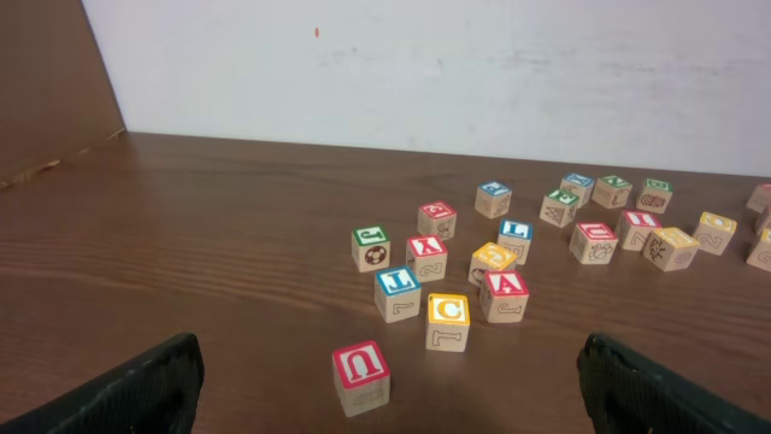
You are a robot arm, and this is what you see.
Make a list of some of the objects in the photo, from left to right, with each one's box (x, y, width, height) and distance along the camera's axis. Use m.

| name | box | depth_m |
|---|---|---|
| red letter block | [332, 341, 58, 76] | 0.241 |
| yellow letter block | [426, 293, 45, 59] | 0.281 |
| yellow letter block | [469, 242, 48, 46] | 0.345 |
| yellow letter block | [642, 228, 58, 43] | 0.370 |
| yellow letter block | [693, 212, 44, 44] | 0.396 |

